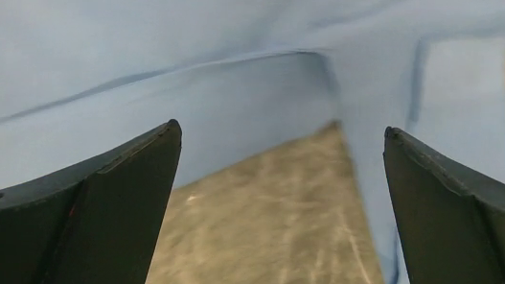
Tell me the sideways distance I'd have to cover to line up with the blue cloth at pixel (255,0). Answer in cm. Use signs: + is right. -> -2.6
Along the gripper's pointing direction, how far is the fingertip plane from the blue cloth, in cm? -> 14.8
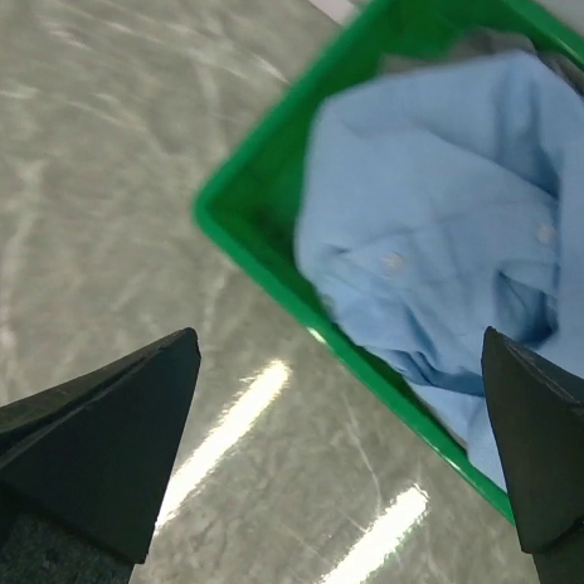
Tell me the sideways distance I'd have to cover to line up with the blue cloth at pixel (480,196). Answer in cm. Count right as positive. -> 7.0
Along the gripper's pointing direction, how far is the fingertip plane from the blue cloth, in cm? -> 11.9
